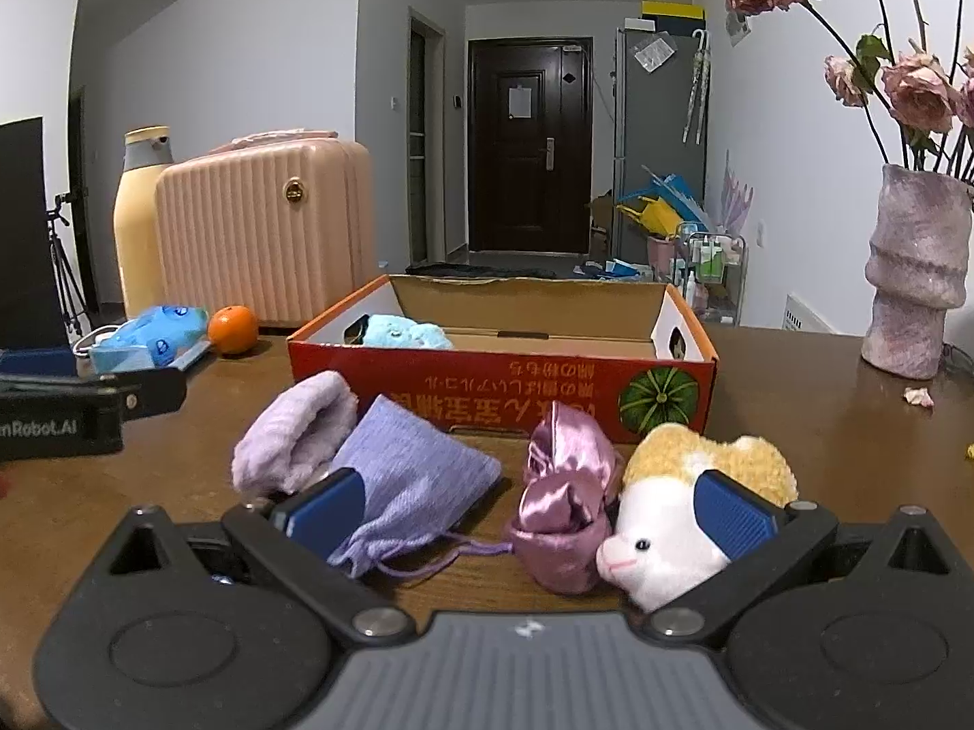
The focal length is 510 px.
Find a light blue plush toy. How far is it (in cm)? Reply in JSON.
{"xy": [387, 331], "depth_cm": 47.1}
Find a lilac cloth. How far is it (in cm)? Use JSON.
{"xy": [297, 435], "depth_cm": 28.8}
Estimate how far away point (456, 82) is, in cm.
412.2
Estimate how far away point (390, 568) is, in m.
0.25
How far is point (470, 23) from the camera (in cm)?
412.2
